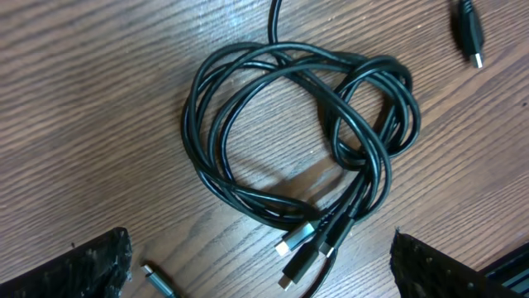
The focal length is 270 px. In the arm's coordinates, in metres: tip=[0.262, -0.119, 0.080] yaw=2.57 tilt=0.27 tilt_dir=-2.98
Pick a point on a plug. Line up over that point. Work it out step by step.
Plug: pixel (471, 31)
Going straight down, the gripper lands at: (236, 162)
Gap right in the picture ~ 0.158 m
Gap up in the picture ~ 0.087 m
Picture right, in the arm's axes = (cos(yaw), sin(yaw)) = (cos(2.57), sin(2.57)) = (-0.841, 0.541)
Picture up, in the arm's axes = (-sin(yaw), cos(yaw)) = (-0.541, -0.841)
Move = gap right * picture right + gap up * picture up = 0.158 * (-0.841, 0.541) + 0.087 * (-0.541, -0.841) = (-0.180, 0.012) m
New position = tip + move = (0.262, -0.119) + (-0.180, 0.012) = (0.082, -0.107) m
Length of the move = sqrt((-0.180)**2 + 0.012**2) = 0.180 m
Lined up before moving (within 0.02 m)? 0.180 >= 0.02, so no
